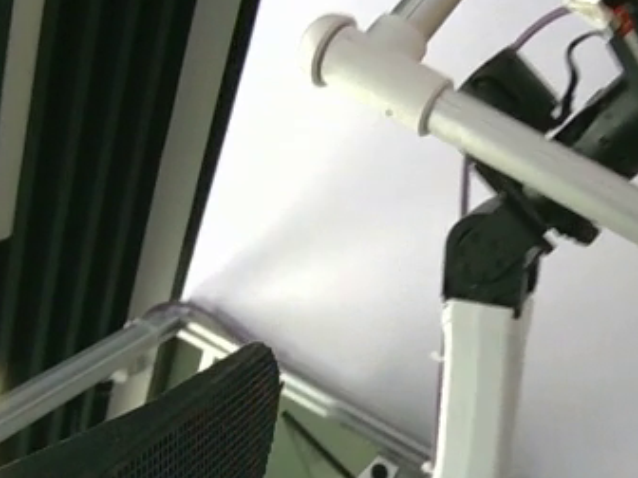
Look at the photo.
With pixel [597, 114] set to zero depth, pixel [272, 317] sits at 60.0 centimetres.
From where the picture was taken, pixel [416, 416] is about 103.0 centimetres away.
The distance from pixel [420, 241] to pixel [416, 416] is 23.3 centimetres.
